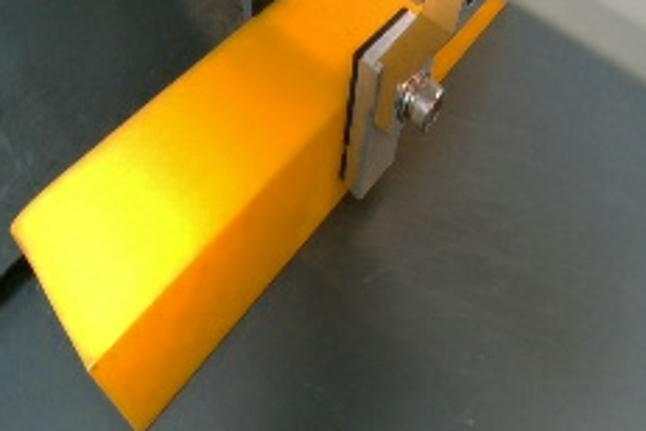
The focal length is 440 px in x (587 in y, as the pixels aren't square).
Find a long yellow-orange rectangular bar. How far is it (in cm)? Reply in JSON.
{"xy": [149, 250], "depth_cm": 9.5}
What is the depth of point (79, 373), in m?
0.124
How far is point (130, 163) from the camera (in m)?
0.105
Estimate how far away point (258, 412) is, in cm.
11.7
